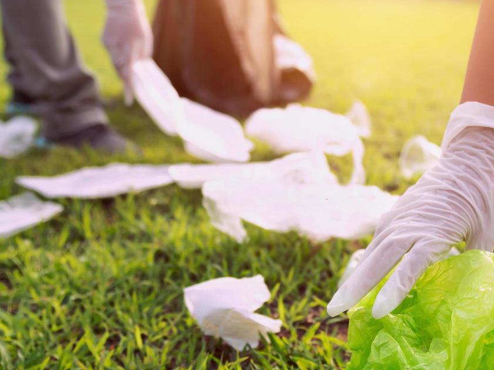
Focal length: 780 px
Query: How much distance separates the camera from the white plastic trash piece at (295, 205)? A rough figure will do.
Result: approx. 96 cm
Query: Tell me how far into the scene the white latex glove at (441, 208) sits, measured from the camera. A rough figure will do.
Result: approx. 68 cm
